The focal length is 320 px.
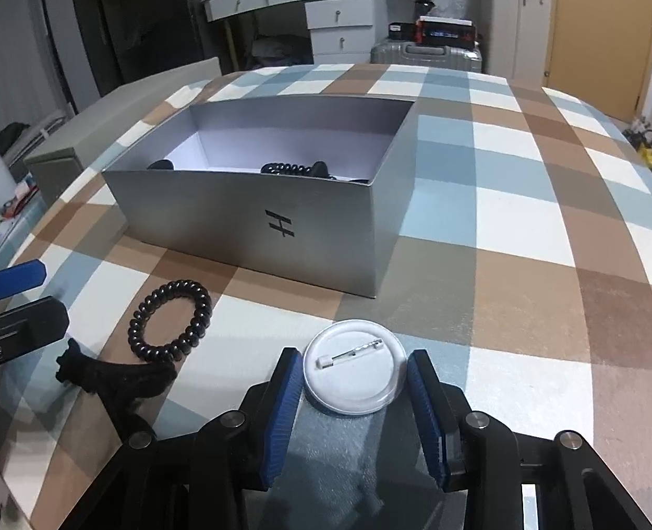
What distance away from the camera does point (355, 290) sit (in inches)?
6.10

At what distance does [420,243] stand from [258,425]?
13.3 centimetres

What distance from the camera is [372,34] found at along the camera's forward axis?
1267mm

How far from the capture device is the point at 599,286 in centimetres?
13.5

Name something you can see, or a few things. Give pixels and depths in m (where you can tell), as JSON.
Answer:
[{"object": "checked cloth", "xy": [531, 204], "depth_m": 0.187}, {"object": "silver box", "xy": [254, 220], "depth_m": 0.144}, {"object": "white pin badge", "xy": [353, 374], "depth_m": 0.125}, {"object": "black coil hair tie", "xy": [171, 322]}]

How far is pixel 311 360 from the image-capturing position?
131 mm

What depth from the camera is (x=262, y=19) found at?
1.66 metres

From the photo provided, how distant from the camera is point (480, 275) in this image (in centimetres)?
15.5

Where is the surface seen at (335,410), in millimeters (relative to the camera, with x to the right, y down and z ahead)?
(3, 57, 117)

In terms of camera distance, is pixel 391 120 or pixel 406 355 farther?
pixel 391 120

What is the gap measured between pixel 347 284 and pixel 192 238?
0.10 metres

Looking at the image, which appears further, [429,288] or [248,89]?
[248,89]

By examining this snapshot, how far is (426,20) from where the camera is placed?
0.97 m

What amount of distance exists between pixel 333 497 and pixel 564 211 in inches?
8.79

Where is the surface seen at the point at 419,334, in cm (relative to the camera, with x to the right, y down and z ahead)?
(4.2, 3.1, 13.7)

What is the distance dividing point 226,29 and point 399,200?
208.1 cm

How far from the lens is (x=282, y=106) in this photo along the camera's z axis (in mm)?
199

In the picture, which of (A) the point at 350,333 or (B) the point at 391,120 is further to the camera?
(B) the point at 391,120
